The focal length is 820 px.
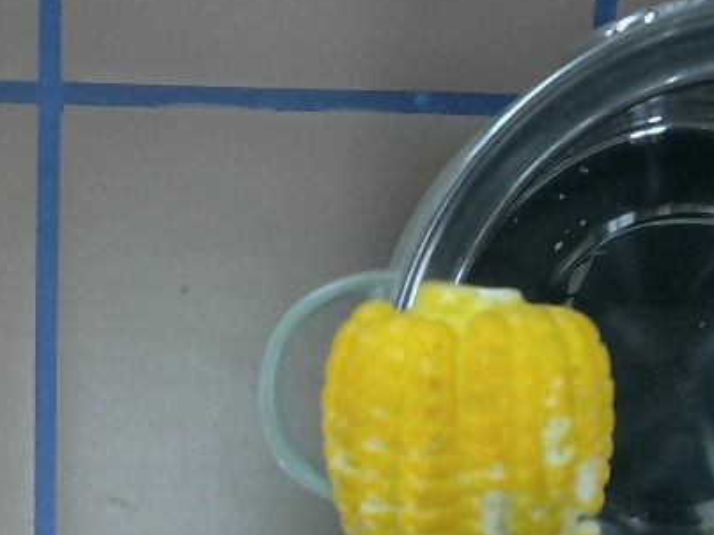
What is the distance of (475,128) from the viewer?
0.372 m

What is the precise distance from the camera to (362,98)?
0.374 m

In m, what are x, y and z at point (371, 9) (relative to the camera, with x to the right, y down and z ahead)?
(0.006, -0.113, 0.368)

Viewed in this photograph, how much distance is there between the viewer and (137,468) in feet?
1.278

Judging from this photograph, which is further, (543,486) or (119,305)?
(119,305)

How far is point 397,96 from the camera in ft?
1.225

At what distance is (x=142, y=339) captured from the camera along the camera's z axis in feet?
1.273

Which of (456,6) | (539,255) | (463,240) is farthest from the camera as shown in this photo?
(456,6)

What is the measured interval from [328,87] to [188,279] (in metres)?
0.108

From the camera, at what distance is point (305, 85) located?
0.372 meters

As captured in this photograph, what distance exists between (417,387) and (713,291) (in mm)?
251

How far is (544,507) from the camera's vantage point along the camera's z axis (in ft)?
0.425

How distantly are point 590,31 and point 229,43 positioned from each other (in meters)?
0.159

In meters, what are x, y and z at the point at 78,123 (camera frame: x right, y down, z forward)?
(-0.127, -0.066, 0.386)

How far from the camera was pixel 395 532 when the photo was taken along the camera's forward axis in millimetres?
132

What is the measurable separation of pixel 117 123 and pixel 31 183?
50 mm

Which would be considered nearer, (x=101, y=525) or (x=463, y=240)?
(x=463, y=240)

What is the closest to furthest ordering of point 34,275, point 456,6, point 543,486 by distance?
point 543,486 < point 456,6 < point 34,275

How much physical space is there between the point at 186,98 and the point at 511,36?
14.7 cm

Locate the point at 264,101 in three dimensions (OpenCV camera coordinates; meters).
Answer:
(-0.041, -0.074, 0.377)

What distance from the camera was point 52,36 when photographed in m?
0.384

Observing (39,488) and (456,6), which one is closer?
(456,6)

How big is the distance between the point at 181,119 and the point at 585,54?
20.7 cm
